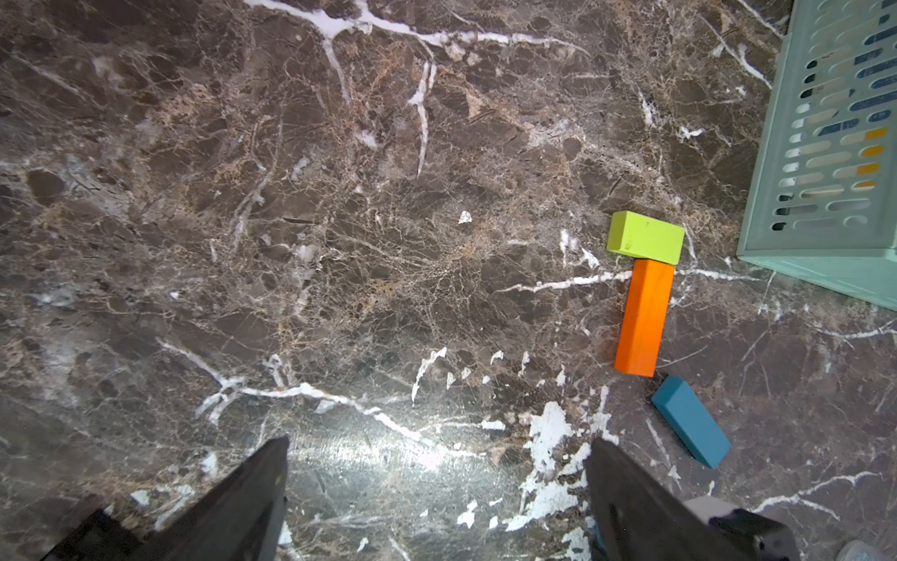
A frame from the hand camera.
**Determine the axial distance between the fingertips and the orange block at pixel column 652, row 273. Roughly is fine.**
approx. 0.17 m

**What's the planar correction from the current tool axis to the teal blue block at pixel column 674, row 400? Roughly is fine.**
right: 0.20 m / down: 0.12 m

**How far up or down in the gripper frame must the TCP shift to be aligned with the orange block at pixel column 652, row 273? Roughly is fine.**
down: 0.02 m

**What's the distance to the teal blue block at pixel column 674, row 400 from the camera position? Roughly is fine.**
approx. 0.27 m

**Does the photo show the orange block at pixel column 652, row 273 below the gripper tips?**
no

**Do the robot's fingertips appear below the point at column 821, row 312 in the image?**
yes

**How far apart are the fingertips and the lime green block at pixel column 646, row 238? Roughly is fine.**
approx. 0.24 m

